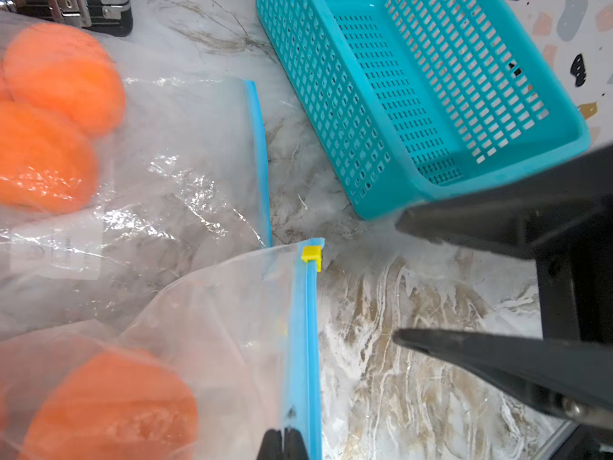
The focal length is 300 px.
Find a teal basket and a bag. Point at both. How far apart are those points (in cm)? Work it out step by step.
Teal basket: pixel (442, 111), depth ≈ 40.4 cm
Bag: pixel (59, 206), depth ≈ 18.5 cm
Gap in the image plane ≈ 38.3 cm
Depth gap = 40.4 - 18.5 = 21.9 cm
Total distance = sqrt(gap in the image plane^2 + depth gap^2) = sqrt(38.3^2 + 21.9^2) = 44.1 cm
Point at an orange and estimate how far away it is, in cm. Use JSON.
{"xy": [59, 68], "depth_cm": 19.3}
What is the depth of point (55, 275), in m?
0.212
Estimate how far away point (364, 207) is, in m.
0.294
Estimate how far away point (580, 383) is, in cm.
8.1
